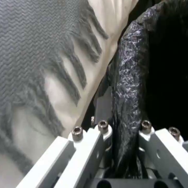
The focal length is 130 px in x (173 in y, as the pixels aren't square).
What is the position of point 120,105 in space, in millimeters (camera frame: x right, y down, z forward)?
(22, 7, 101)

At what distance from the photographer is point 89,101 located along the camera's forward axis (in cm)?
35.5

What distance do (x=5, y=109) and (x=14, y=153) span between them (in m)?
0.052

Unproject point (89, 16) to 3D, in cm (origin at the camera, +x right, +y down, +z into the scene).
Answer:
(-1.1, -16.6, 36.8)

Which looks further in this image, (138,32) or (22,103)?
(22,103)

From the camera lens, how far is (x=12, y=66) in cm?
22.3

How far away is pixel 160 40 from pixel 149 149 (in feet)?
0.319

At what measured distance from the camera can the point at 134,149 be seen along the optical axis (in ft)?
0.300

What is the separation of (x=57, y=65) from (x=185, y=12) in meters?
0.227

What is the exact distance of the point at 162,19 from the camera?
0.407 feet

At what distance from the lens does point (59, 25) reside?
30.0 cm

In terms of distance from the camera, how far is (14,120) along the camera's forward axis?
0.702 ft

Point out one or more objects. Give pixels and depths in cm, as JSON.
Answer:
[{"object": "black plastic bag", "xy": [127, 78], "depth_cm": 10.3}]

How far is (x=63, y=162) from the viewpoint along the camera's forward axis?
0.080 m

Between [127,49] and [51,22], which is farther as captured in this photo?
[51,22]

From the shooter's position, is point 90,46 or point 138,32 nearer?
point 138,32

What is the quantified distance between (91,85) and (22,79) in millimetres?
158

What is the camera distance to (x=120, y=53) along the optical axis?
0.116m
